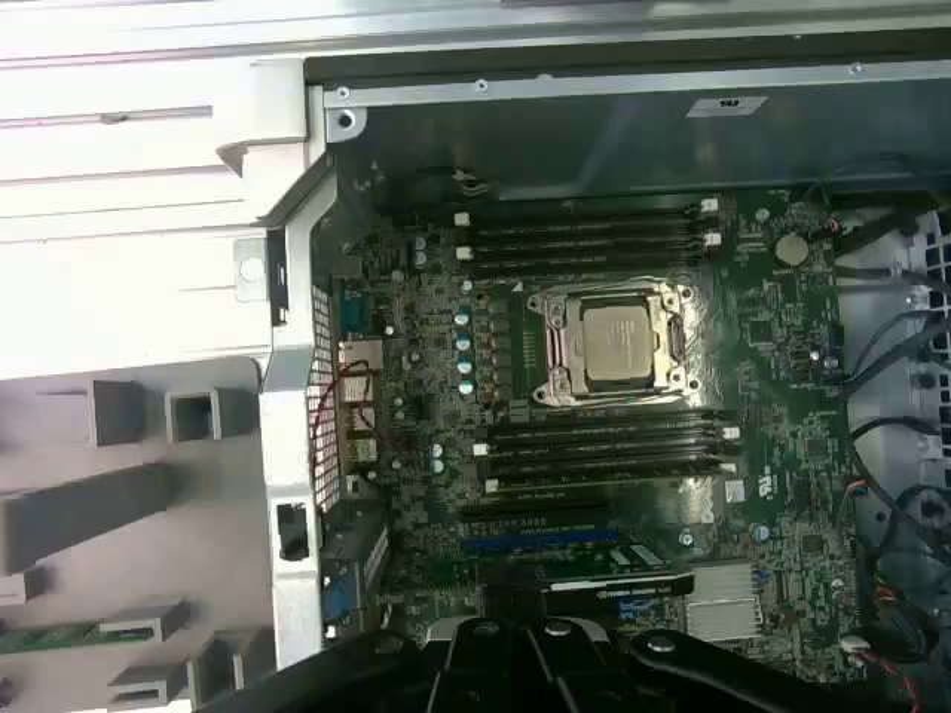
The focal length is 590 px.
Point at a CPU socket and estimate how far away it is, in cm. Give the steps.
Pixel: (615, 334)
Edge pixels: (547, 346), (685, 339)
Apparent size = sqrt((685 - 547)^2 + (346 - 339)^2) = 138 px
True size ≈ 8.5 cm
Depth = focal length * true size / apparent size = 590 * 8.5 / 138 = 36.3 cm
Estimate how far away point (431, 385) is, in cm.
35.7
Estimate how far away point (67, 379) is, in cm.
36.4
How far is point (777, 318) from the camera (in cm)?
36.3
